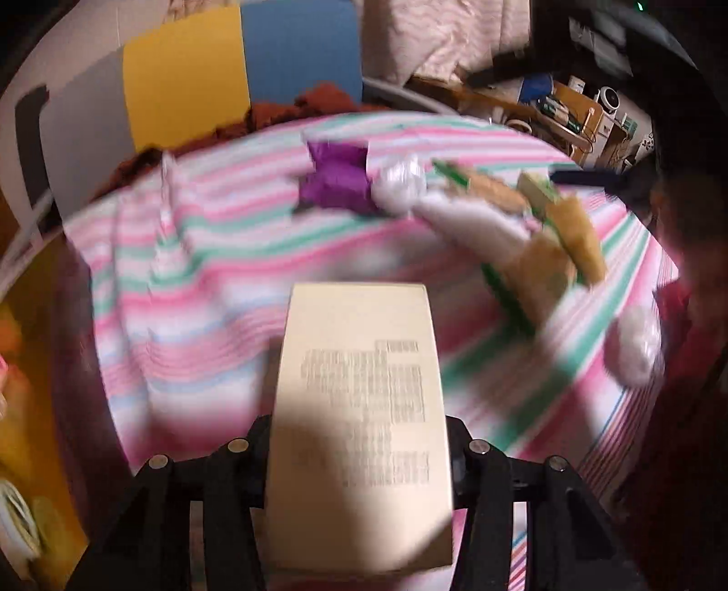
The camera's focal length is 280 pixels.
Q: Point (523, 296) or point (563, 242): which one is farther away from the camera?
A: point (563, 242)
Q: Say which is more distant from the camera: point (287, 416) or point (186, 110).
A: point (186, 110)
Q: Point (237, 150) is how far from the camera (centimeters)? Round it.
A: 29
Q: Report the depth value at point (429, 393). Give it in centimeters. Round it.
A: 8
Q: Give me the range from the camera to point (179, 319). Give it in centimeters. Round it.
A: 15
